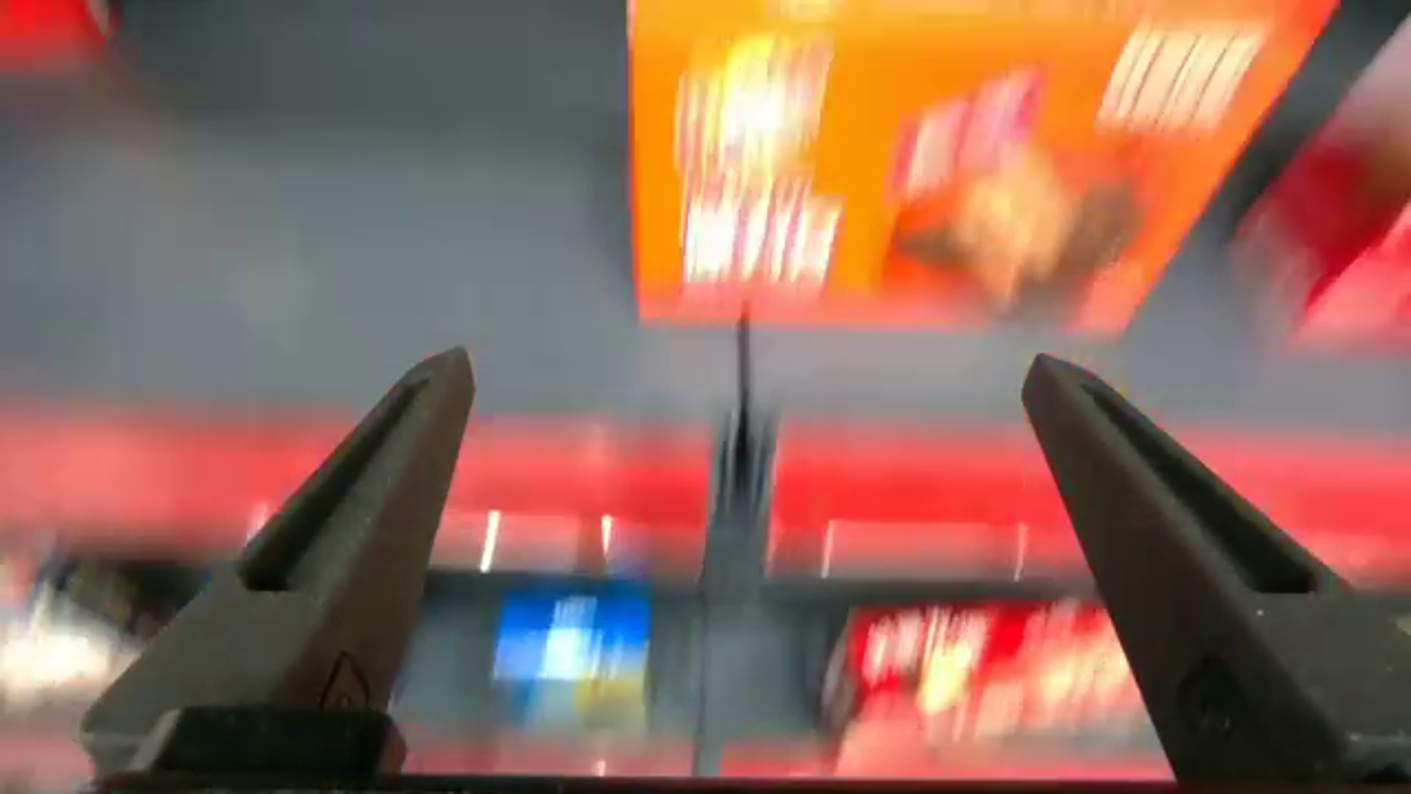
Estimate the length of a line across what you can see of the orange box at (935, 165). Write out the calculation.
Actual size ≈ 17.7 cm
Opposite edges: (633, 165), (1229, 165)
Size in pixels = 1229 - 633 = 596 px
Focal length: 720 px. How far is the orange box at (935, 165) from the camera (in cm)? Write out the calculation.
Distance = focal length × actual size / size in pixels = 720 × 17.7 / 596 = 21.4 cm
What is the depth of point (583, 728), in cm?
58.5
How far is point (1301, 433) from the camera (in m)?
0.226
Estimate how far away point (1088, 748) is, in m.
0.554
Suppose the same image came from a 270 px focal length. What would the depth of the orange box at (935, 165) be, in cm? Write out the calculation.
Distance = focal length × actual size / size in pixels = 270 × 17.7 / 596 = 8.0 cm
